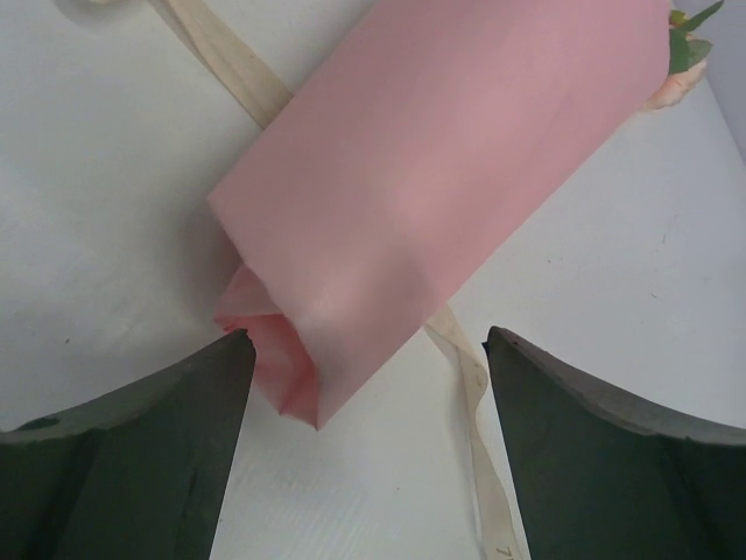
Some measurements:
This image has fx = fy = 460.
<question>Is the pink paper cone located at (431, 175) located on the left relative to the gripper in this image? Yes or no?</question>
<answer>no</answer>
